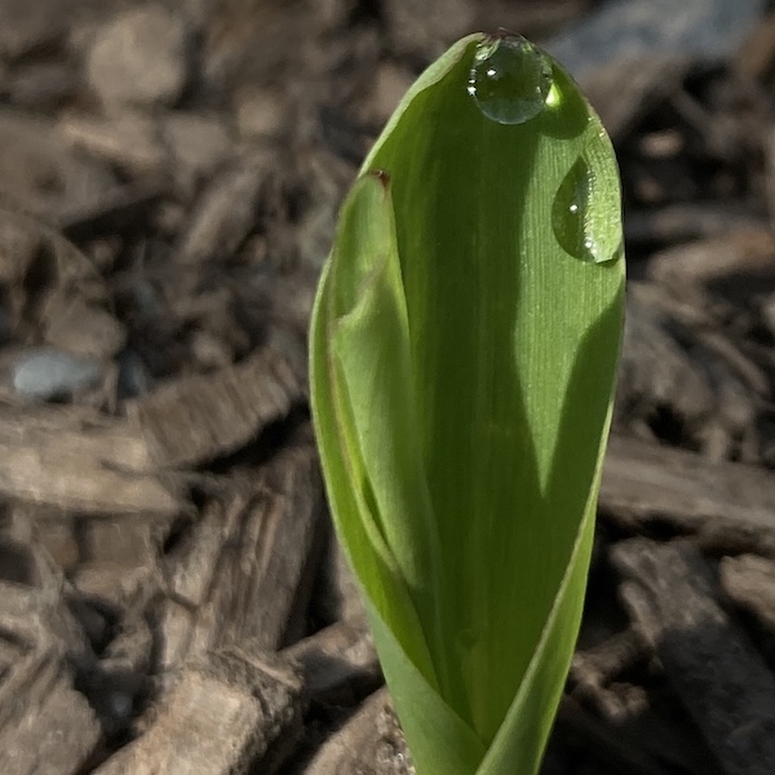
the wood chip at [270, 557] ↔ the gray stone at [53, 373] distance: 2 inches
sensor-to-gray stone at [53, 373] distance: 10 inches
the wood chip at [270, 557] depth estimate: 9 inches
